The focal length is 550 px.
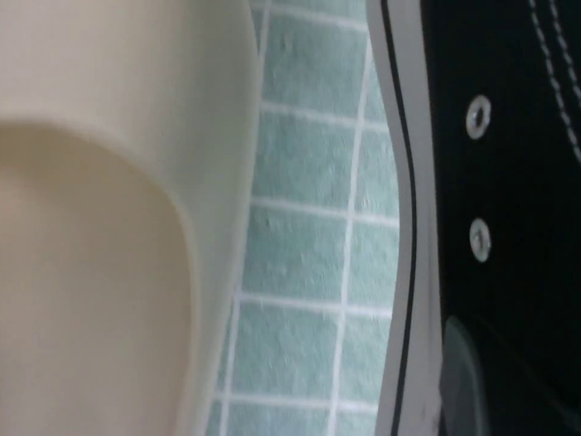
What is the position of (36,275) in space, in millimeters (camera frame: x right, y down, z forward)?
(-91, 21, 194)

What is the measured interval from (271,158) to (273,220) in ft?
0.092

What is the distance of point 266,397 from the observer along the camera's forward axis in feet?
0.806

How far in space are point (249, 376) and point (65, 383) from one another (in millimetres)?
78

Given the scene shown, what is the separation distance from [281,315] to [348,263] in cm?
3.9

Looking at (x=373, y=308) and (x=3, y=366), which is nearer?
(x=3, y=366)

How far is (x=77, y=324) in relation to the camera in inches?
8.03

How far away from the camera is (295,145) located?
0.826 feet

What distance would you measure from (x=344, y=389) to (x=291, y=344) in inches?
1.29

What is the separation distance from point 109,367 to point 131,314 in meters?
0.022

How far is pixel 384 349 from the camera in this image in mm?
259

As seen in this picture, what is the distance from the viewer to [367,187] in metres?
0.260

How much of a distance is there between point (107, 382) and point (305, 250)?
10.1 cm

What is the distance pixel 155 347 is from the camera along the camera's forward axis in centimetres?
21.0

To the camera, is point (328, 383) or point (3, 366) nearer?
point (3, 366)

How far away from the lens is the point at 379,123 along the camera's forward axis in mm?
262

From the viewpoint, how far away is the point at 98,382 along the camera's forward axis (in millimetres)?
208

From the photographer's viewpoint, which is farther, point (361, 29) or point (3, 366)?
point (361, 29)

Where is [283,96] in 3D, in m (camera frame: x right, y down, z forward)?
(-0.003, -0.055, 0.251)

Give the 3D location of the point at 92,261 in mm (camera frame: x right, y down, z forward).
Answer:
(-75, 16, 204)

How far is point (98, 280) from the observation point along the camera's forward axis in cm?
20.5
